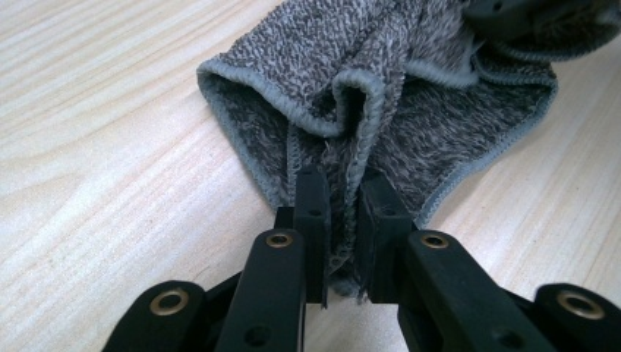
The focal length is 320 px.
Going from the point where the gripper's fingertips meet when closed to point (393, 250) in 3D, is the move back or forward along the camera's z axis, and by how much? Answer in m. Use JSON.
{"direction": "back", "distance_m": 0.039}

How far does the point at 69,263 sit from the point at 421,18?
13.8cm

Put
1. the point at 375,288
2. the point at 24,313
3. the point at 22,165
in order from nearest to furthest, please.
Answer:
the point at 375,288 < the point at 24,313 < the point at 22,165

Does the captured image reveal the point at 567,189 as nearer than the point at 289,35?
No

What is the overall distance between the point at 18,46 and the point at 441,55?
0.581 feet

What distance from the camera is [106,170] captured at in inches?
4.65

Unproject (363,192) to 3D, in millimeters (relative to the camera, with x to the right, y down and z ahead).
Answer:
(14, 5, 84)

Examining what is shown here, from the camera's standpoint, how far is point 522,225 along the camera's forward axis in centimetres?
12.3

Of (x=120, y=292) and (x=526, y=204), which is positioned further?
(x=526, y=204)

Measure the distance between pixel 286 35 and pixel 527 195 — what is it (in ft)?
0.37

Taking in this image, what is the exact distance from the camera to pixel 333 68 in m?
0.10

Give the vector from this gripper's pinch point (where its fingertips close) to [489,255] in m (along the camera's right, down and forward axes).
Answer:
(0.056, 0.023, 0.004)

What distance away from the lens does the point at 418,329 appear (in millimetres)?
63

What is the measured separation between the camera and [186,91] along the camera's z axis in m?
0.14

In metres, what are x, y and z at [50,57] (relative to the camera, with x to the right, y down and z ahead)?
(-0.114, -0.052, 0.139)

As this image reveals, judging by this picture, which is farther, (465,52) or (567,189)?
(567,189)

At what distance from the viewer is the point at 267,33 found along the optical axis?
104 millimetres

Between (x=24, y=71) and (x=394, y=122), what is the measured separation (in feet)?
0.51

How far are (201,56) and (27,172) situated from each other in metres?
0.08

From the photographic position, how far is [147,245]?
10.7 centimetres

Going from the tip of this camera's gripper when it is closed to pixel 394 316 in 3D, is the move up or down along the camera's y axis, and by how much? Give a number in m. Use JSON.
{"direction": "down", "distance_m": 0.040}

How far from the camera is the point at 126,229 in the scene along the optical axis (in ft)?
0.36

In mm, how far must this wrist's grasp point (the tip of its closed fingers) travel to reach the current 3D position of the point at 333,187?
18

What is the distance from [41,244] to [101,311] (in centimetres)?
3.2

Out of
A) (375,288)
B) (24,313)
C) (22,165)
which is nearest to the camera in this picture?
(375,288)

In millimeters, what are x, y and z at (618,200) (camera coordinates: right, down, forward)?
(129, 10, 132)

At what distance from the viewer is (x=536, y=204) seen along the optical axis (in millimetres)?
127
